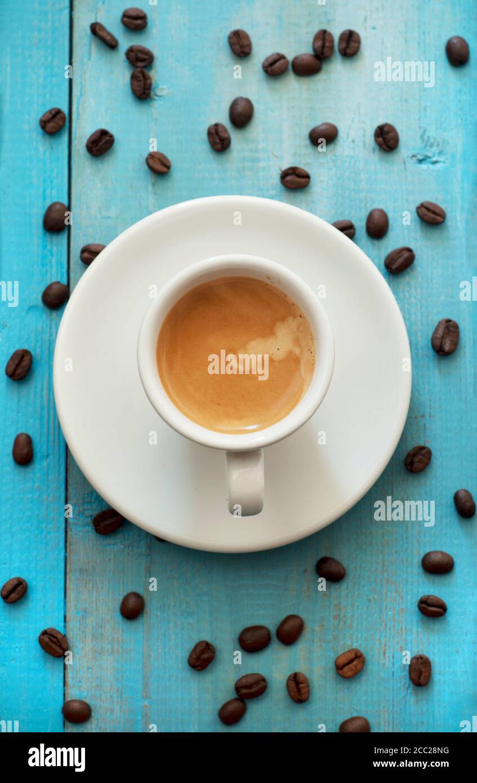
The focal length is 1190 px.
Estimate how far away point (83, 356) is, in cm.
42.2
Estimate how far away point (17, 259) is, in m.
0.458
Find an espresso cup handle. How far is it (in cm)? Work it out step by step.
Location: (245, 482)
Opposite edges: (244, 451), (245, 516)
Size in the image = sqrt((245 - 244)^2 + (516 - 451)^2) = 65 px
Physical size: about 2.1 cm
Depth = focal length * physical size / size in the image = 1190 * 2.1 / 65 = 38.4 cm
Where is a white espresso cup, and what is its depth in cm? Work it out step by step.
Location: (252, 441)
Opposite edges: (231, 255), (248, 516)
Size in the image = sqrt((248 - 231)^2 + (516 - 255)^2) = 262 px
Physical size: about 8.6 cm
Depth = focal length * physical size / size in the image = 1190 * 8.6 / 262 = 39.1 cm
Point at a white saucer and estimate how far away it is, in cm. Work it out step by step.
Location: (184, 465)
Opposite edges: (53, 374), (410, 381)
Size in the image = sqrt((410 - 53)^2 + (381 - 374)^2) = 357 px
Physical size: about 12.7 cm
Depth = focal length * physical size / size in the image = 1190 * 12.7 / 357 = 42.3 cm
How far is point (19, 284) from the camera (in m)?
0.458
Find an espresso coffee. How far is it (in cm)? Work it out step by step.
Location: (235, 354)
Opposite edges: (156, 355), (313, 354)
Size in the image = sqrt((313 - 156)^2 + (355 - 354)^2) = 157 px
Physical size: about 5.4 cm
Depth = focal length * physical size / size in the image = 1190 * 5.4 / 157 = 40.9 cm
